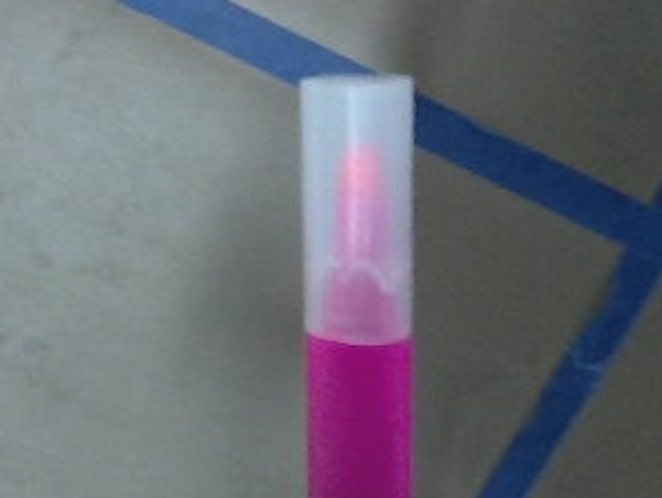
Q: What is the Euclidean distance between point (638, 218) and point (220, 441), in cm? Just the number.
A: 10.7
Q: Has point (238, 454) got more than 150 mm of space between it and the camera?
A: yes
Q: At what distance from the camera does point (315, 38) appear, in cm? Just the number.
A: 21.6
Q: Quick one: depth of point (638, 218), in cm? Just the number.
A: 22.9
